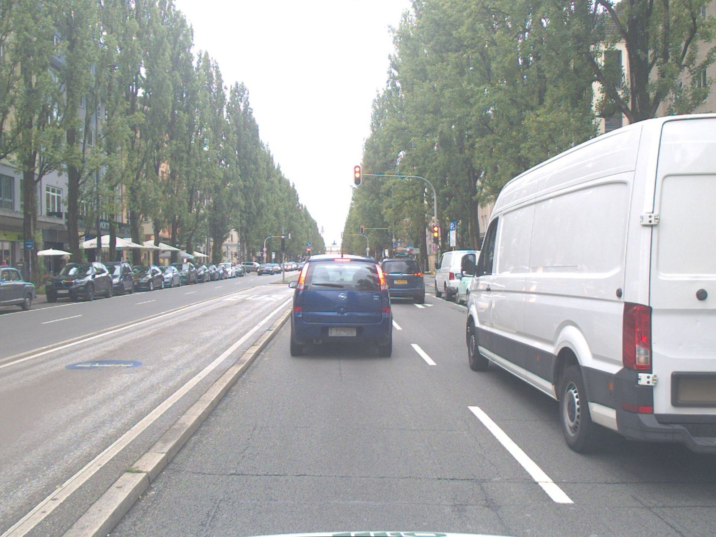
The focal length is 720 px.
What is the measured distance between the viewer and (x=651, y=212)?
16.0ft

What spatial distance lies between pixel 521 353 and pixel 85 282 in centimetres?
2705

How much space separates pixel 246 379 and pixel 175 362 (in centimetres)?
126

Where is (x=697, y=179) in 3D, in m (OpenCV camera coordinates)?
(2.31, -0.57, 4.92)

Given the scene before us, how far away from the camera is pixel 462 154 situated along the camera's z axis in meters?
50.9

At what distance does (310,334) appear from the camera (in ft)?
37.3

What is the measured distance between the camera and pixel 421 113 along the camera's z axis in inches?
2248

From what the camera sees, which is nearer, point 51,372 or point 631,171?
point 631,171

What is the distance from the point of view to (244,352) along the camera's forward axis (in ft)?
36.7

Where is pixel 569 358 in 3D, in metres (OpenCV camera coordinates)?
(1.89, 0.76, 6.46)

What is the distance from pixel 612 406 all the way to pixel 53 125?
39726mm

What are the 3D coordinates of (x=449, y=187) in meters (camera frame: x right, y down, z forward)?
(6.42, -5.43, 50.97)

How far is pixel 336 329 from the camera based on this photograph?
11326 millimetres

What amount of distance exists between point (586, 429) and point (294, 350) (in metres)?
6.43

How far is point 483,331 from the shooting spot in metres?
10.0

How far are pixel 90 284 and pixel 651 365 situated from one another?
2964cm

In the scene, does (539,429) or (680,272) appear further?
(539,429)

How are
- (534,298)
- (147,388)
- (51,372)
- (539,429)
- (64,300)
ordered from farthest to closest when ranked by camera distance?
(64,300), (51,372), (147,388), (534,298), (539,429)

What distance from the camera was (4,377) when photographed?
880 centimetres

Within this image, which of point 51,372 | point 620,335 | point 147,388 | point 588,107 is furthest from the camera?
point 588,107

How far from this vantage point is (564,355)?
6397mm

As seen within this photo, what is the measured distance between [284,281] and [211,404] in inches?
1723

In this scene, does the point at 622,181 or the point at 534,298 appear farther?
the point at 534,298
